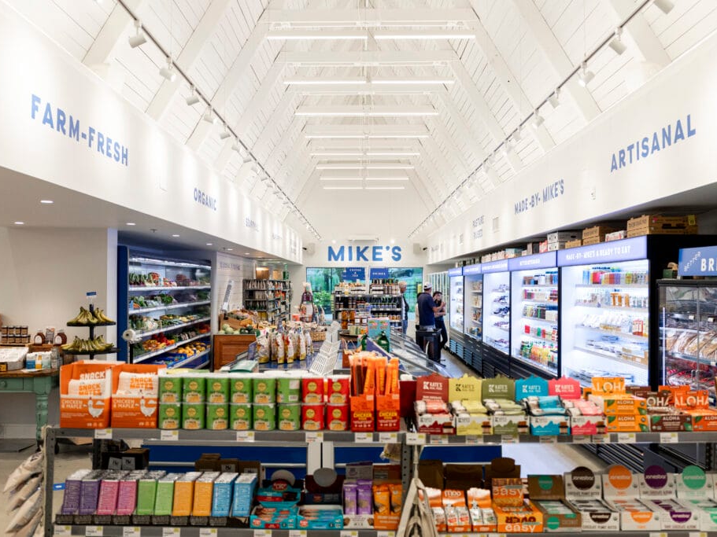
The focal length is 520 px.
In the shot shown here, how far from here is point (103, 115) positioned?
169 inches

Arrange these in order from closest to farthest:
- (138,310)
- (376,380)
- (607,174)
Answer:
(376,380)
(607,174)
(138,310)

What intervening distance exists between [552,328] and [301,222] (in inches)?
493

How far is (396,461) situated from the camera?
3048 mm

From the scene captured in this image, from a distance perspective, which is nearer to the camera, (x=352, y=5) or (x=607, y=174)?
(x=607, y=174)

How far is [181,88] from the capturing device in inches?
301

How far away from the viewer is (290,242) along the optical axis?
54.0 feet

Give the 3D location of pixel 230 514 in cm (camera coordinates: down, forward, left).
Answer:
(128, 270, 67)

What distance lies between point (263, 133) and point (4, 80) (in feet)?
25.1

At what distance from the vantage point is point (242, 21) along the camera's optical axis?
7.96 metres

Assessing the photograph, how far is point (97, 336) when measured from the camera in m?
6.46

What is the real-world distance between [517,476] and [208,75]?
7.43 m

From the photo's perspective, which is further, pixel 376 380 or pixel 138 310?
pixel 138 310

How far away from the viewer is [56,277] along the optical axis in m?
6.41

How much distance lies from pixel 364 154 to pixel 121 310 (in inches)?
265

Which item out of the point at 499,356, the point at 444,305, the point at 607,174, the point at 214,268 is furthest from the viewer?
the point at 444,305

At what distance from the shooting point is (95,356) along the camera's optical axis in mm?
6476

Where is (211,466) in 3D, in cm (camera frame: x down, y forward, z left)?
(116, 304, 86)

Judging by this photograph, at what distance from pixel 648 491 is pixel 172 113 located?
309 inches

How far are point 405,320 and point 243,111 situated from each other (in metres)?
9.35

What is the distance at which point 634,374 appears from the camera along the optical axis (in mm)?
5543

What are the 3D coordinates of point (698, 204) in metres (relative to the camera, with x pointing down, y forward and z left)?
(-0.56, 4.62, -3.00)

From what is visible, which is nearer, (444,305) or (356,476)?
(356,476)
